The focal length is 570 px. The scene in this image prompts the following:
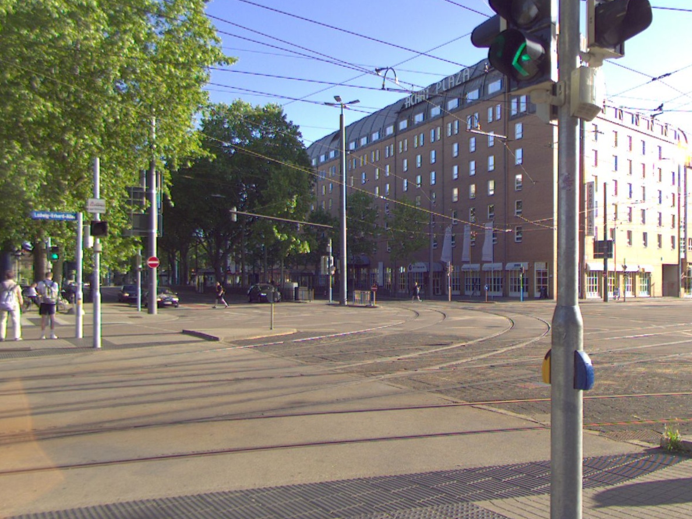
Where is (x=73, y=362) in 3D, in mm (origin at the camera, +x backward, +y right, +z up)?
(-11764, -5291, -1940)

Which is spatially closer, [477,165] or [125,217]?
[125,217]

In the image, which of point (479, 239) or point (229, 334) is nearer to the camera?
point (229, 334)

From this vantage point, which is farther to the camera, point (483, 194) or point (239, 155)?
point (483, 194)

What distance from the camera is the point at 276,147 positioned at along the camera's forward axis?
5856 cm

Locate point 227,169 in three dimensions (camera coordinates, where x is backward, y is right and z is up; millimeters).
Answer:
(-57472, -11354, 8377)

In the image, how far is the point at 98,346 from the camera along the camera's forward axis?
14.1 meters

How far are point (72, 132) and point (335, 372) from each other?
22.5m

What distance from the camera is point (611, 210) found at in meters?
64.9

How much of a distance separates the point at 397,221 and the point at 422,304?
2219 cm

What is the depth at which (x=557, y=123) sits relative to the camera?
2.86 meters

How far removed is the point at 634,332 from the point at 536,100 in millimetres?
15953

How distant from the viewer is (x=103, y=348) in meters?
13.9

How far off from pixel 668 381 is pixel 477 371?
10.3 ft

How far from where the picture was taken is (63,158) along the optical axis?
107ft

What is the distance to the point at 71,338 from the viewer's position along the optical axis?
15697 mm

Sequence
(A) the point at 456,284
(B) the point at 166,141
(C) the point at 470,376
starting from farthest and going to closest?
(A) the point at 456,284 → (B) the point at 166,141 → (C) the point at 470,376

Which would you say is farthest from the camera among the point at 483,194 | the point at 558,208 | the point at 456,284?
the point at 456,284

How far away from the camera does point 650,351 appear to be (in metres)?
12.5

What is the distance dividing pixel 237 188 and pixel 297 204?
1938cm

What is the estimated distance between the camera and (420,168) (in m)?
78.5

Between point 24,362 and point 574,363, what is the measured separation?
10821 mm

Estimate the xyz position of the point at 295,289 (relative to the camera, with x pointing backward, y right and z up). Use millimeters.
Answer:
(-47797, -4086, -2358)
